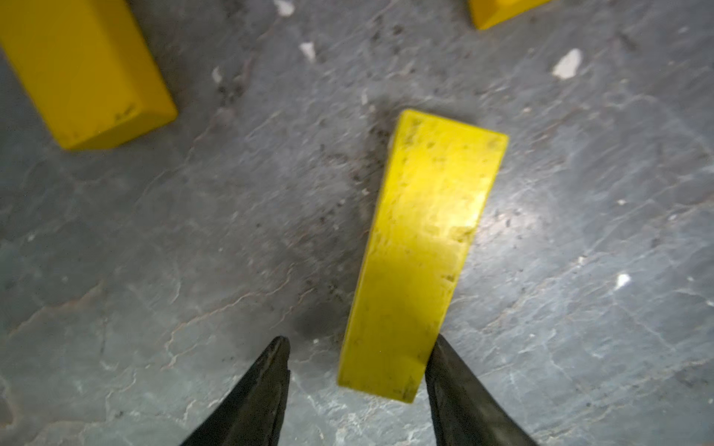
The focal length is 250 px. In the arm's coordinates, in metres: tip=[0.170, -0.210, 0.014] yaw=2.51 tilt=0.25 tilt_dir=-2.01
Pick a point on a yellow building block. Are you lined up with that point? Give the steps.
Yellow building block: at (489, 17)
Where the gripper would land: (356, 354)
Offset right in the image ≈ 0.034 m
Offset up in the image ≈ 0.101 m
Image right, in the arm's axes = (cos(yaw), sin(yaw)) = (cos(2.51), sin(2.51)) = (-0.807, 0.590)
Image up, in the arm's axes = (-sin(yaw), cos(yaw)) = (-0.590, -0.807)
Move = offset right × image right + offset up × image up = 0.034 × (-0.807, 0.590) + 0.101 × (-0.590, -0.807) = (-0.087, -0.061) m
Target = tip + move = (0.170, -0.210) + (-0.087, -0.061) = (0.083, -0.271) m
Distance to move = √((-0.087)² + (-0.061)²) = 0.106 m
Lined up (within 0.02 m)? 0.106 ≥ 0.02, so no
